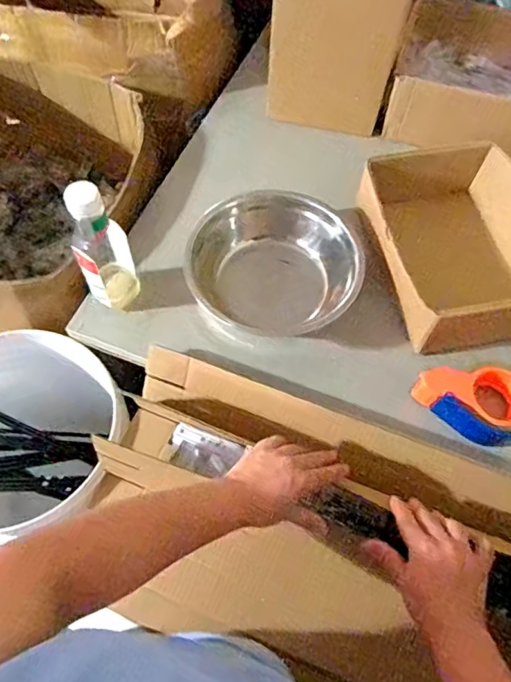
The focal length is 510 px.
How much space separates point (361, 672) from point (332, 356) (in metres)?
0.373

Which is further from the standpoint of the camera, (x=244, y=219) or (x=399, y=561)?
(x=244, y=219)

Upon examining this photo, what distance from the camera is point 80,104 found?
1024 mm

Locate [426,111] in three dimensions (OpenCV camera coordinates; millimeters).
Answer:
(303, -407, 908)

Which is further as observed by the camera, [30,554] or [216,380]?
[216,380]

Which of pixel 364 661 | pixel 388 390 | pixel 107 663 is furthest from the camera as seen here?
pixel 388 390

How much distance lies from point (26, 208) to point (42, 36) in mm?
328

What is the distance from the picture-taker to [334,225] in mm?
730

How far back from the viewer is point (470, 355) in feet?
2.384

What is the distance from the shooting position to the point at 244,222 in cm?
76.7

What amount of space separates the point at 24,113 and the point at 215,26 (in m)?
0.409

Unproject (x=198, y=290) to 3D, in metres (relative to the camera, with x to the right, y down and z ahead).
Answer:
(-0.083, -0.073, 0.746)

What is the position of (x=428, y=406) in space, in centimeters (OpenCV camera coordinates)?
(22.8, 8.6, 67.3)

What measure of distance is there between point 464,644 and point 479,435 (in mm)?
268

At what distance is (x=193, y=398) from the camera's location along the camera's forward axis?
2.333 feet

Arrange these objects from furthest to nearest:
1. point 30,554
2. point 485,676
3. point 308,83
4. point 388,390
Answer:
point 308,83
point 388,390
point 485,676
point 30,554

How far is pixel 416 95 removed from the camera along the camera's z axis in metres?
0.894

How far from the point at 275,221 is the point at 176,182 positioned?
0.219 metres

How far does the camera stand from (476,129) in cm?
90.5

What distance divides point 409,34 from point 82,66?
636 mm

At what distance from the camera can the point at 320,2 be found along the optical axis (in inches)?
31.76

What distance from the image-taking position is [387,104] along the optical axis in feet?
2.974

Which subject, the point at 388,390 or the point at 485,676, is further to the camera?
the point at 388,390
